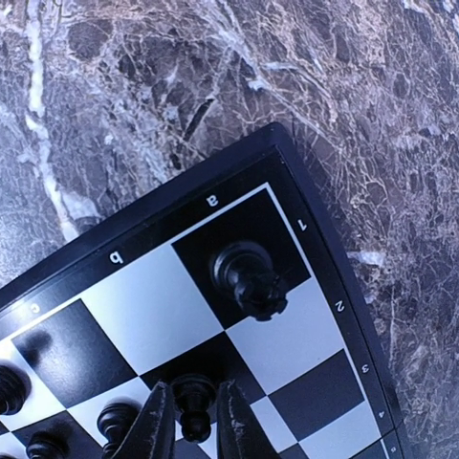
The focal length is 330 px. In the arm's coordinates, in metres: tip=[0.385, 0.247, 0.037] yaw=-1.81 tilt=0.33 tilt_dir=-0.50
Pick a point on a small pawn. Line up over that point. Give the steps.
Small pawn: pixel (194, 389)
Spot straight below the gripper: (190, 361)
Offset right in the picture: about 0.000 m
Offset up in the picture: about 0.002 m
Picture right, in the arm's axes = (cos(yaw), sin(yaw)) = (cos(-1.81), sin(-1.81)) = (-0.237, -0.972)
Picture up, in the arm's axes = (-sin(yaw), cos(yaw)) = (0.972, -0.237)
Move = offset right * picture right + offset up * picture up = 0.000 * (-0.237, -0.972) + 0.002 * (0.972, -0.237) = (0.002, 0.000) m
Goal = tip + move = (0.385, 0.247) + (0.002, 0.000) = (0.387, 0.247) m
Distance to move = sqrt(0.002^2 + 0.000^2) = 0.002 m
Already lined up (within 0.02 m)? 0.002 < 0.02, so yes
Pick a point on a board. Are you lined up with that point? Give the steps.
Board: pixel (123, 311)
Spot straight below the gripper: (190, 361)
Offset right in the picture: about -0.021 m
Offset up in the picture: about 0.027 m
Picture right, in the arm's axes = (cos(yaw), sin(yaw)) = (cos(-1.81), sin(-1.81)) = (-0.237, -0.972)
Picture up, in the arm's axes = (-sin(yaw), cos(yaw)) = (0.972, -0.237)
Move = offset right * picture right + offset up * picture up = -0.021 * (-0.237, -0.972) + 0.027 * (0.972, -0.237) = (0.031, 0.014) m
Goal = tip + move = (0.385, 0.247) + (0.031, 0.014) = (0.416, 0.261) m
Distance to move = sqrt(0.031^2 + 0.014^2) = 0.034 m
Lined up (within 0.02 m)? 0.034 >= 0.02, so no
